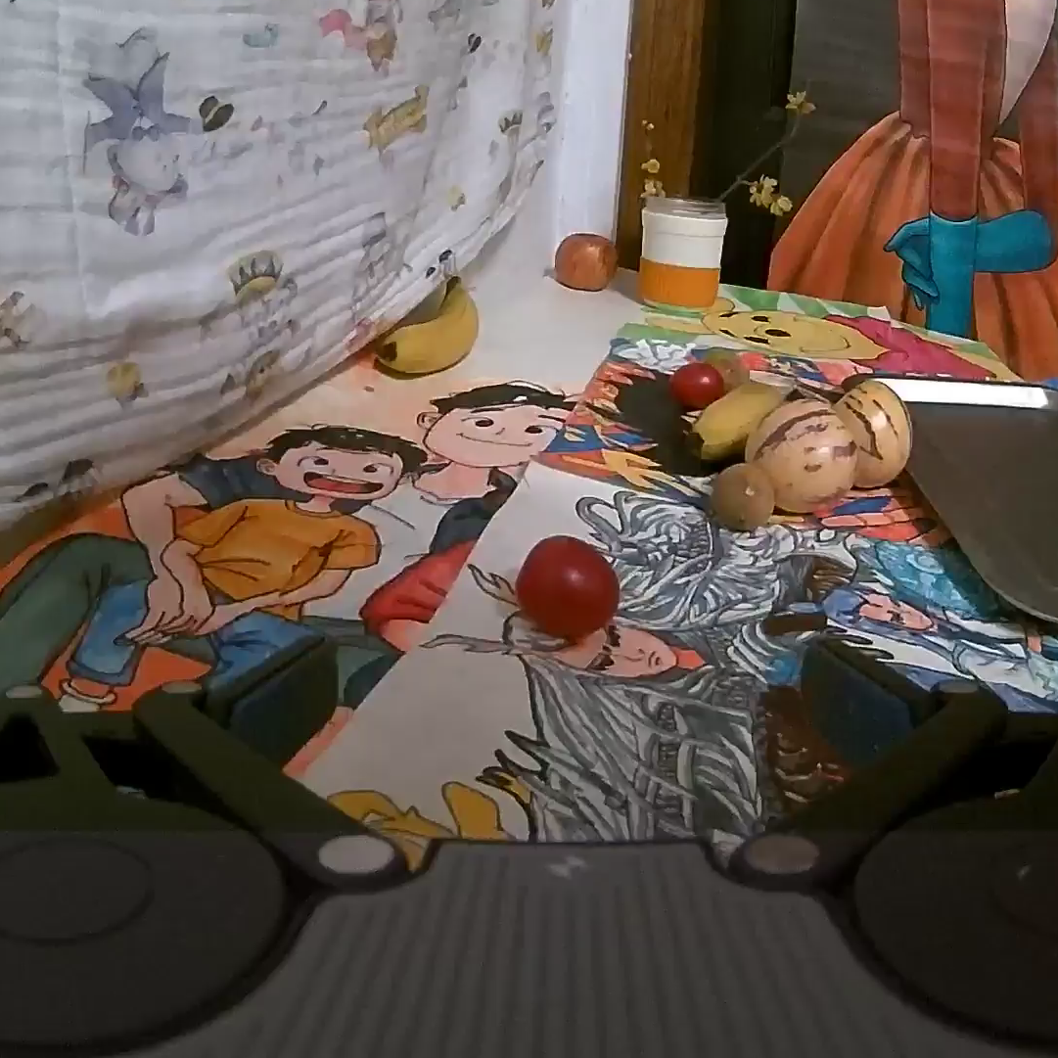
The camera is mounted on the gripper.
<question>If someone looked at this image through the back of the sheet, on which side of the white-and-orange jar would they see the larger banana seen at column 433, row 339, right or left?</question>
<answer>right</answer>
<question>If you swept your eyes down from the top edge of the picture, which of the white-and-orange jar or the red tomato seen at column 565, row 585 would you come to first?</question>
<answer>the white-and-orange jar</answer>
<question>In a depth map coloured red for near and blue for far, would the white-and-orange jar be bluer than the red tomato seen at column 565, row 585?</question>
<answer>yes</answer>
<question>Suppose you stand behind the camera facing the same way. Which shoulder, left or right, is the brown kiwi closer to?</question>
<answer>right</answer>
<question>If the small banana seen at column 734, row 417 is handed over to where the red tomato seen at column 565, row 585 sits, which way does it travel in the image, left or right?</question>
<answer>left</answer>
<question>If this image had been mistakenly mirrored left-to-right, on which side of the red tomato seen at column 565, row 585 would the small banana seen at column 734, row 417 appear, left or right?</question>
<answer>left</answer>
